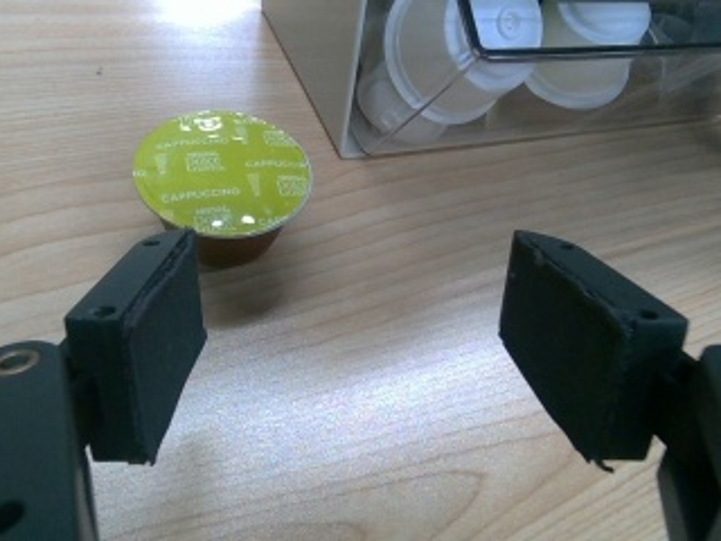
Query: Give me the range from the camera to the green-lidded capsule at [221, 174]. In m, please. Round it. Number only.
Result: 0.14
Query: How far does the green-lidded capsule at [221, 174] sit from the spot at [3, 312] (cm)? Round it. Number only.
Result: 8
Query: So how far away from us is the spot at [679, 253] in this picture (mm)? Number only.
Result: 231
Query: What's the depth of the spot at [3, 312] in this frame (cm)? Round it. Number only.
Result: 14
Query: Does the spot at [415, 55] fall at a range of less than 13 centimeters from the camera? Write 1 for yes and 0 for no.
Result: 0
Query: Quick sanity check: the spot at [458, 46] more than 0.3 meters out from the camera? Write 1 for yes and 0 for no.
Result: 0
